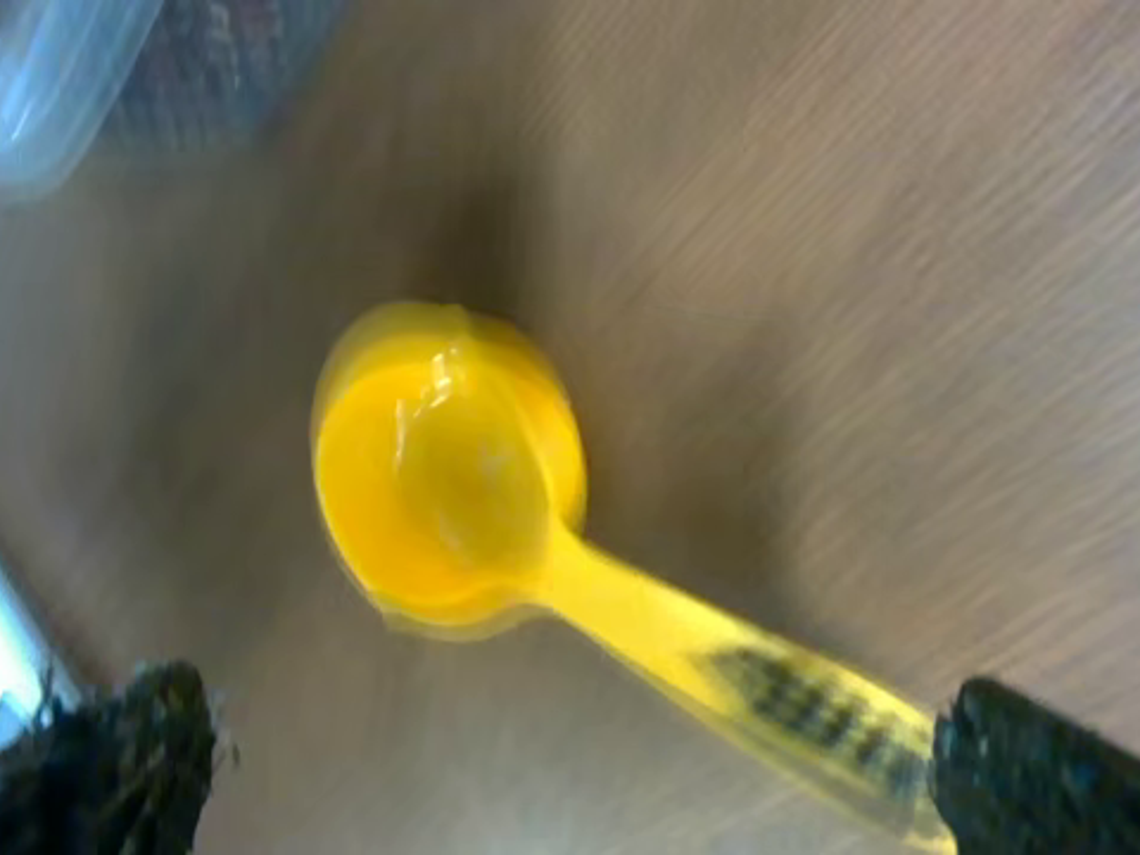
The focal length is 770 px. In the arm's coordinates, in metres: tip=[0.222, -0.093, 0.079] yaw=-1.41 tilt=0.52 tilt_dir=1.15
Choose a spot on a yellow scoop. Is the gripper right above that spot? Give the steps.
Yellow scoop: pixel (445, 442)
Spot straight below the gripper: (755, 530)
Error right in the picture ≈ -0.073 m
Error up in the picture ≈ 0.017 m
Picture right, in the arm's axes = (cos(yaw), sin(yaw)) = (cos(-1.41), sin(-1.41)) = (0.160, -0.987)
Picture up, in the arm's axes = (-sin(yaw), cos(yaw)) = (0.987, 0.160)
Move = error right × picture right + error up × picture up = -0.073 × (0.160, -0.987) + 0.017 × (0.987, 0.160) = (0.005, 0.075) m
Target = tip + move = (0.222, -0.093) + (0.005, 0.075) = (0.227, -0.018) m
Distance to move = √(0.005² + 0.075²) = 0.075 m
Lined up (within 0.02 m)? 0.075 ≥ 0.02, so no
